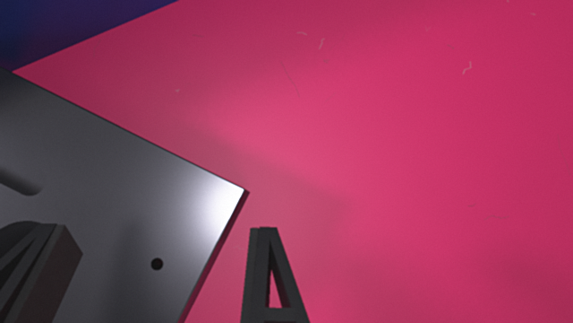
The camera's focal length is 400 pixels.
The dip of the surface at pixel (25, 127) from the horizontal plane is 0°.
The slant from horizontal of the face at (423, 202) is 0°.
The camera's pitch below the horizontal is 83°.
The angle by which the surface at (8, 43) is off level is 90°.
